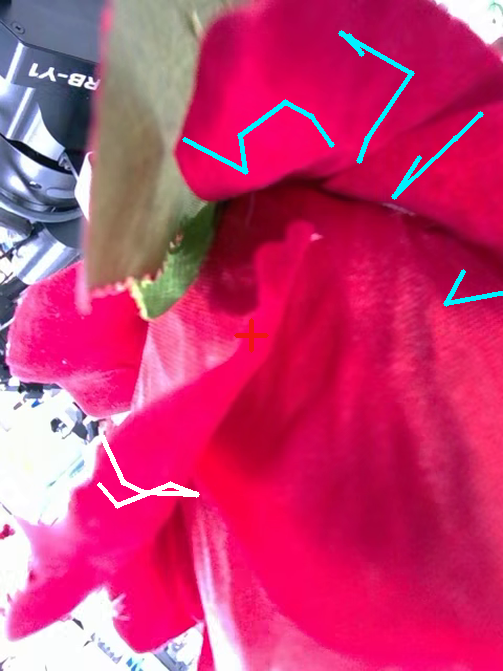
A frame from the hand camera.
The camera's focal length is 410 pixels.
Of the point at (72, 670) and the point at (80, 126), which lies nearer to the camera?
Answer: the point at (80, 126)
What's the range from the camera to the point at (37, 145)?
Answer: 19.5 cm
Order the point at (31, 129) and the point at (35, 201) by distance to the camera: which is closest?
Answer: the point at (31, 129)
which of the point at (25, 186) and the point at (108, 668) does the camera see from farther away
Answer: the point at (108, 668)
